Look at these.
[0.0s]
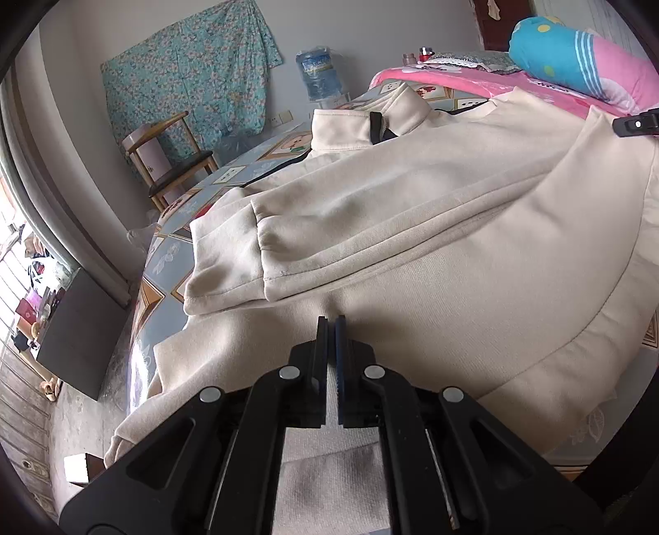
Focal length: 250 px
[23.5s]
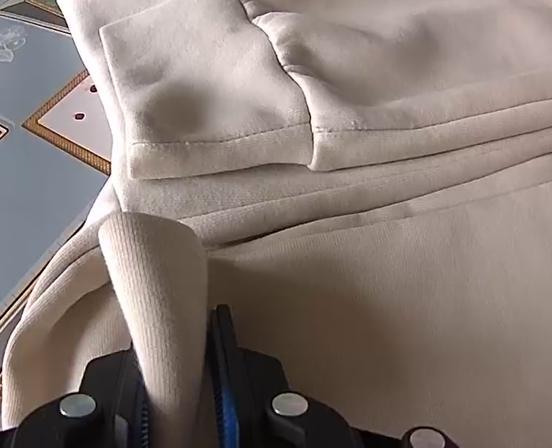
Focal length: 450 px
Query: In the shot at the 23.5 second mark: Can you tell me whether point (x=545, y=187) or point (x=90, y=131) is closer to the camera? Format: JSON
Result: {"value": "point (x=545, y=187)"}
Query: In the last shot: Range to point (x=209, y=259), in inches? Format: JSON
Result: {"value_in": 5.2}
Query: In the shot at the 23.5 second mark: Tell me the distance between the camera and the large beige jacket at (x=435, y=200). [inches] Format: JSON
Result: {"value_in": 5.7}
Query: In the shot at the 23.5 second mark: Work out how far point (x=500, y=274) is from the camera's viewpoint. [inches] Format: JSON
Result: {"value_in": 5.1}
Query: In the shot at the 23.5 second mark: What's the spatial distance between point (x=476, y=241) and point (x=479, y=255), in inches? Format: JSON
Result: {"value_in": 0.2}
